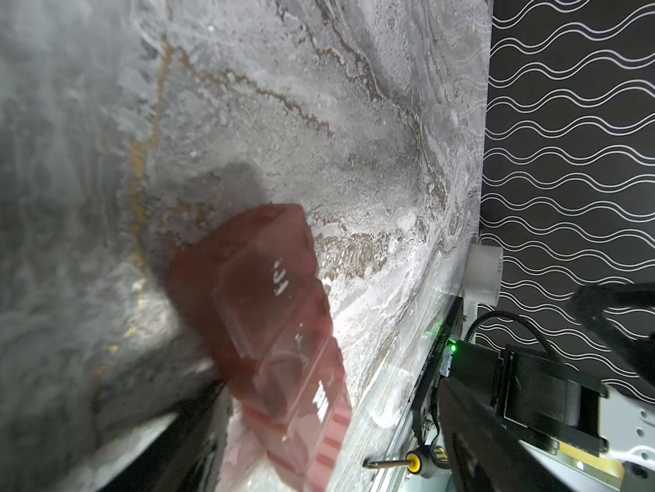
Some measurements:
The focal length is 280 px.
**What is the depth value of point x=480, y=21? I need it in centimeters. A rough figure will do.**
approx. 33 centimetres

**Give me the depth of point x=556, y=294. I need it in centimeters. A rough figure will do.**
approx. 53 centimetres

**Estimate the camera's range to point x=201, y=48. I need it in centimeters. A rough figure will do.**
approx. 8 centimetres

